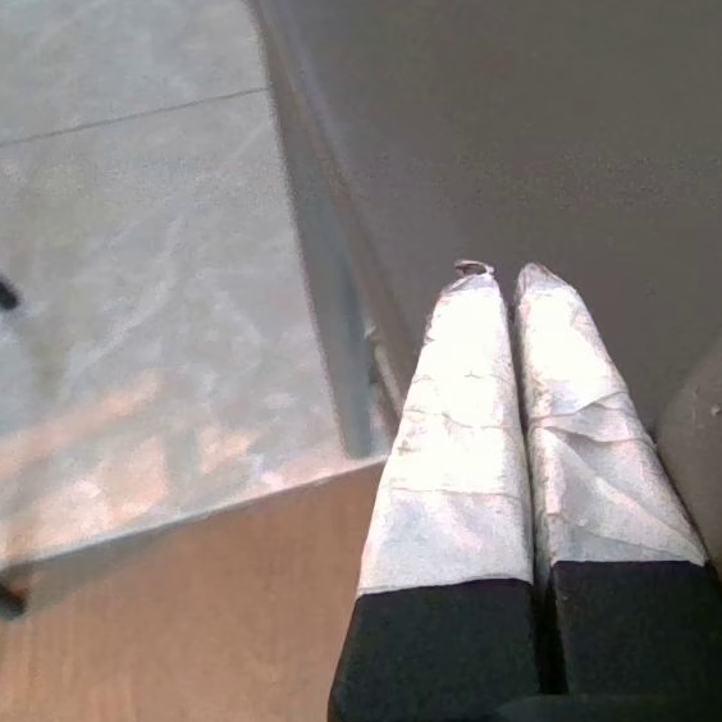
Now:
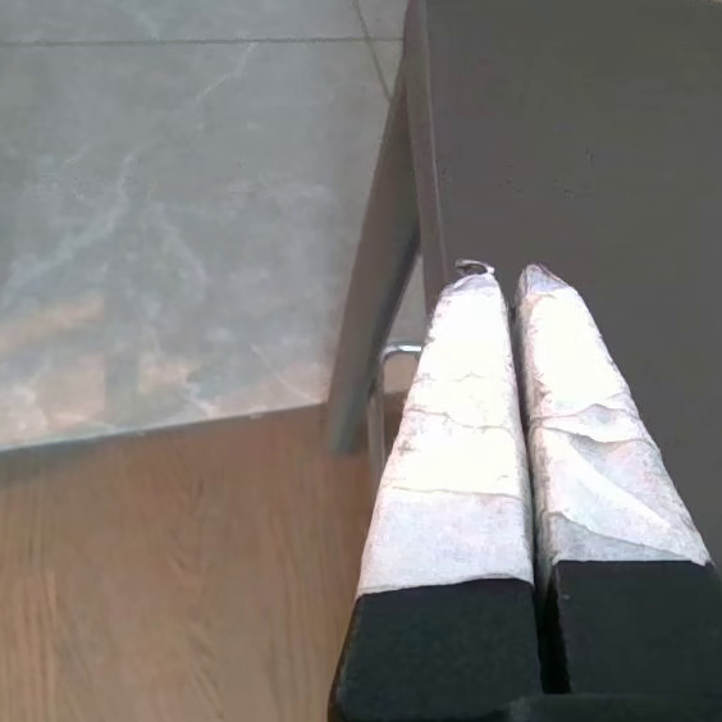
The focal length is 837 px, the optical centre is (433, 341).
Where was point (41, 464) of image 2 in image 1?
[108, 560]
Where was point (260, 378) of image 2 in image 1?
[323, 438]
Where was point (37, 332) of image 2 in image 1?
[96, 421]
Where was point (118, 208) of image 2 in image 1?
[167, 279]
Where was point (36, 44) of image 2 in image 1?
[78, 128]
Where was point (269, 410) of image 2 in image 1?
[336, 472]
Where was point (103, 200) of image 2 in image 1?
[151, 274]
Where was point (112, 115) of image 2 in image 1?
[155, 186]
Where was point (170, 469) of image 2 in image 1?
[238, 550]
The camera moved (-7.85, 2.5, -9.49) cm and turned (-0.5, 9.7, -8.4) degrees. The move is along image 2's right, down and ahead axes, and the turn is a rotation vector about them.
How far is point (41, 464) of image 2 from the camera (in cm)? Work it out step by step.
Match in image 1: (108, 560)
Lens distortion: small
Without the rotation = (108, 560) rotated by (0.5, -9.7, 8.4) degrees = (-99, 506)
Shift in x = -99 − 41 = -140 px
Pixels from centre = -99 − 433 = -532 px
Depth = (focal length × move right − pixels from centre × move ahead) / shift = (837 × (-7.85) − (-532) × (-9.49)) / (-140) = (-6570.45 − 5048.68) / (-140) = -11619.13 / (-140) = 83.0 cm
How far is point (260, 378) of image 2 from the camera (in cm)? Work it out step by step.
Match in image 1: (323, 438)
Lens distortion: small
Without the rotation = (323, 438) rotated by (0.5, -9.7, 8.4) degrees = (162, 406)
Shift in x = 162 − 260 = -98 px
Pixels from centre = 162 − 433 = -271 px
Depth = (focal length × move right − pixels from centre × move ahead) / shift = (837 × (-7.85) − (-271) × (-9.49)) / (-98) = (-6570.45 − 2571.79) / (-98) = -9142.24 / (-98) = 93.3 cm
